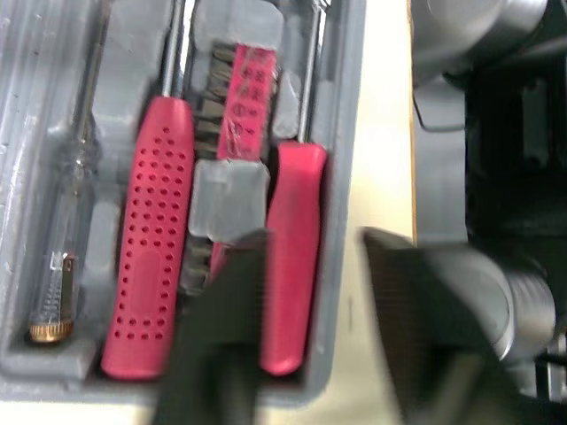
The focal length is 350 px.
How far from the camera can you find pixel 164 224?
0.12 meters

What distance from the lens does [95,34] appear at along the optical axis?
13.0 centimetres

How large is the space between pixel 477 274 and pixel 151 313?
0.21 metres

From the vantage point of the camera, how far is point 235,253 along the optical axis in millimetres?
84

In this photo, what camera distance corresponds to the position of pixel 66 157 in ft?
0.41

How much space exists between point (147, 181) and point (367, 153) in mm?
96

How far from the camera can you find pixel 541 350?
9.02 inches

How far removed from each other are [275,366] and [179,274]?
0.05 metres

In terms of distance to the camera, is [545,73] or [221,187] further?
[545,73]

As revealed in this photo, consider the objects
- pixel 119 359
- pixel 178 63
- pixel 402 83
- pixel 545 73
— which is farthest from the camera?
pixel 545 73

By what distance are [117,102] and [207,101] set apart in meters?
0.03

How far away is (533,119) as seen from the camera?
0.24m

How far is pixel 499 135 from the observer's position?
26.6cm

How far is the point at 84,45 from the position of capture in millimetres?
128

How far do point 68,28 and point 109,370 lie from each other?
0.12m

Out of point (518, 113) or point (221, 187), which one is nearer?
point (221, 187)

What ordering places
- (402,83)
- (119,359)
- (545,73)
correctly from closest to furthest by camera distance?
(119,359)
(402,83)
(545,73)

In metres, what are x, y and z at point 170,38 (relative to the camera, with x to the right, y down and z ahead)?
(-0.045, -0.068, 0.135)

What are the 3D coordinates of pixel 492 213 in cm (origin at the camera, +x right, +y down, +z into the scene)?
(16.2, 0.1, 27.3)

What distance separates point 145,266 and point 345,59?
114mm

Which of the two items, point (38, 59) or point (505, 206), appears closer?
point (38, 59)

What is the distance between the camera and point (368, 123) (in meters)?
0.16

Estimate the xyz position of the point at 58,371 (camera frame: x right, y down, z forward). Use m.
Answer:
(-0.074, 0.052, 0.113)
